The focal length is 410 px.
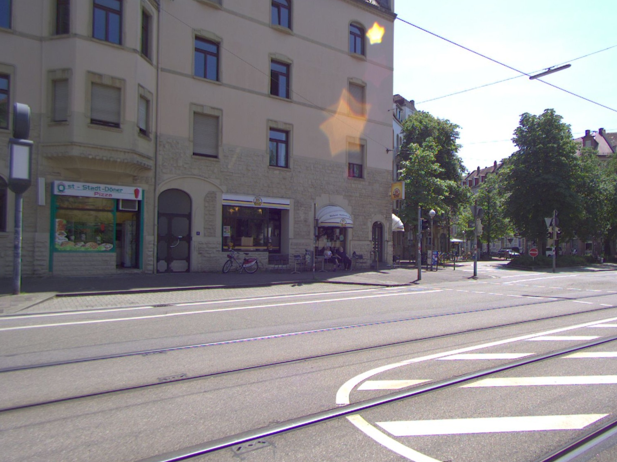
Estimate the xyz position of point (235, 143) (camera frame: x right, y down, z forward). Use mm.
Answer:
(-3484, -4032, 19684)

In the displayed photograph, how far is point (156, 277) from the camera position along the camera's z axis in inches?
582

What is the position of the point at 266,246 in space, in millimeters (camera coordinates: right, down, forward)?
(-2191, 804, 21389)

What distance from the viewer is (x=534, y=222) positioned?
115ft

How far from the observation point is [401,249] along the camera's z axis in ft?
158

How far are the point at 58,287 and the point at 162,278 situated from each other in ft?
10.8

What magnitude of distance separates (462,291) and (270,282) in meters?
6.92

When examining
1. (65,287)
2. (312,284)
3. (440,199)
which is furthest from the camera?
(440,199)

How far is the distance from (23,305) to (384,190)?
19.1 meters

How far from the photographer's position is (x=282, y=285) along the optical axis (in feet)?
48.9

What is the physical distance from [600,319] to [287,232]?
15.1m

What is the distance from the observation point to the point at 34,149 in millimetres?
15427

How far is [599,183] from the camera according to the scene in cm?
3632

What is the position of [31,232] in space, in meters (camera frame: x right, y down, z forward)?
(-10.06, 0.07, 15.34)

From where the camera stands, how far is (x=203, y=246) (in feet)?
61.5

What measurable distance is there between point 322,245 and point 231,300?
11.3 m

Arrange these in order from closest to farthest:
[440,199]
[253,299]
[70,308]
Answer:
[70,308], [253,299], [440,199]

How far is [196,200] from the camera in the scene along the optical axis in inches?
734

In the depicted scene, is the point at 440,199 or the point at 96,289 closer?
the point at 96,289

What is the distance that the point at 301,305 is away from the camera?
9427 millimetres

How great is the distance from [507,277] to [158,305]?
17163 mm

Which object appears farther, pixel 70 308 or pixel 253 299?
pixel 253 299

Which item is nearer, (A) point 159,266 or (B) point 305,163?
(A) point 159,266
